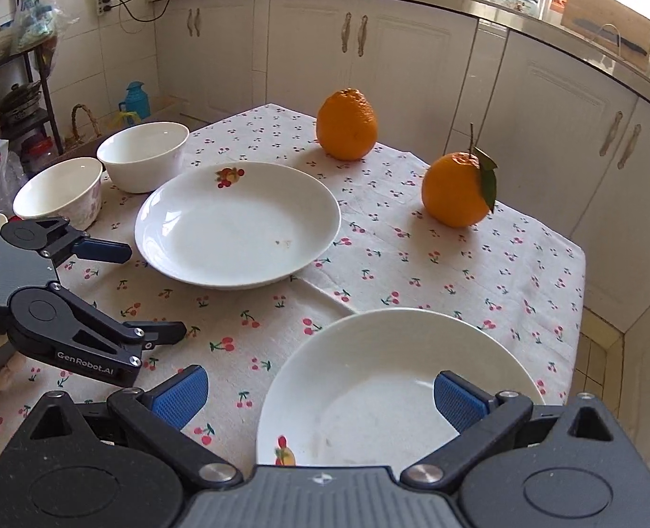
Say the depth of point (x=347, y=172). No need to be exact.

43 centimeters

how far away is point (x=448, y=183) from the camera in this shot
No need to be exact.

34 centimeters

In three-dimensional space, how far apart are point (x=350, y=122) and point (x=528, y=189)? No need to be exact.

75 centimeters

Range to point (x=350, y=122)? No need to be exact.

40 centimeters

If I'm looking through this camera, how far away is point (x=302, y=63)? No need to be exact.

112 centimeters

What is the distance between the camera and point (x=286, y=250)? No need to be exact.

31 centimeters

Please tell me the depth of point (x=528, y=189) as seen from the camera. No need to be exact.

89 centimeters

Could you estimate how far point (x=376, y=16) is from the camera? No need to be exact.

87 centimeters

